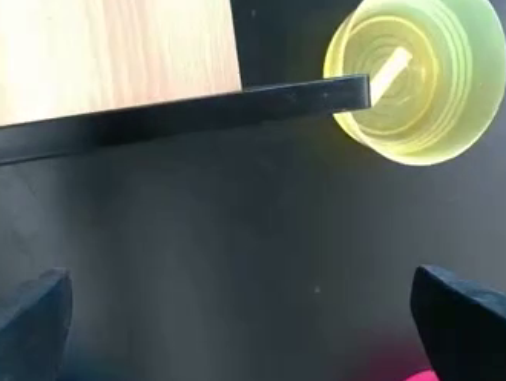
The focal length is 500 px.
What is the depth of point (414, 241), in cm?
37.1
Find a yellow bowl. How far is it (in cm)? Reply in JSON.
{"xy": [419, 37], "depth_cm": 34.2}
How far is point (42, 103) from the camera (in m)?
0.262
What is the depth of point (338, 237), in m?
0.356
